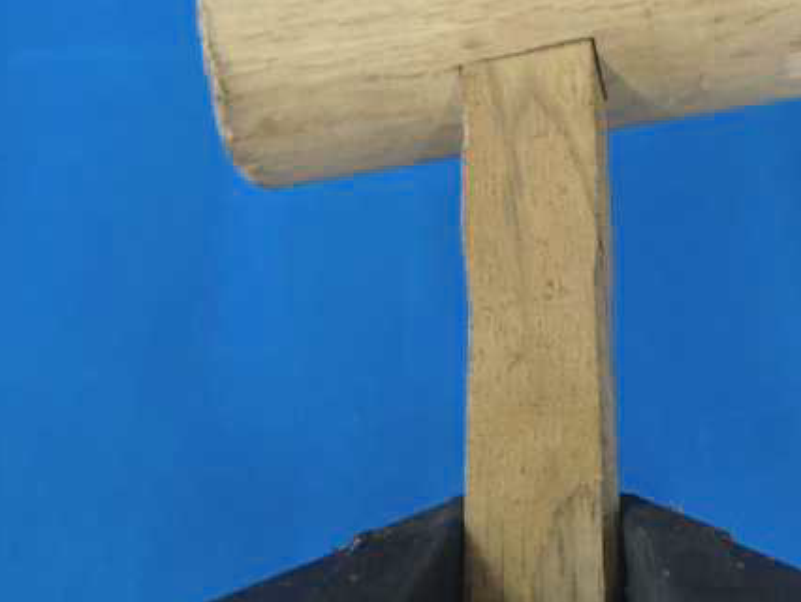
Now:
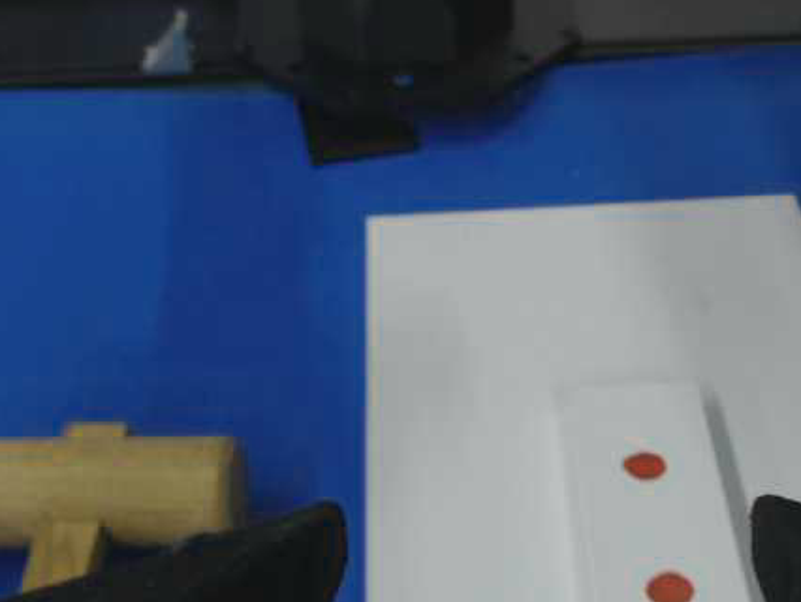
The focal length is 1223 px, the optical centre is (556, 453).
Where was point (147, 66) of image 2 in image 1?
out of view
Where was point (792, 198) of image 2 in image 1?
out of view
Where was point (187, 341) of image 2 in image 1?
hidden
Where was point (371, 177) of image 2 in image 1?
out of view
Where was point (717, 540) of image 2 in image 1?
out of view
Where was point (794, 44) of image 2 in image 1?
out of view
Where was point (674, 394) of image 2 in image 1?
out of view
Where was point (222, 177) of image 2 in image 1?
out of view
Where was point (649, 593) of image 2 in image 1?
out of view
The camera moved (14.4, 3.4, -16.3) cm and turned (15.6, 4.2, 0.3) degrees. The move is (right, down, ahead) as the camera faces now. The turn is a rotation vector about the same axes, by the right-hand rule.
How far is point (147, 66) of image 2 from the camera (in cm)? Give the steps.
In image 1: out of view, so can't triangulate
Depth ≈ 70.0 cm
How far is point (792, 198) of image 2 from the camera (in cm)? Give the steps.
In image 1: out of view, so can't triangulate
Depth ≈ 60.4 cm
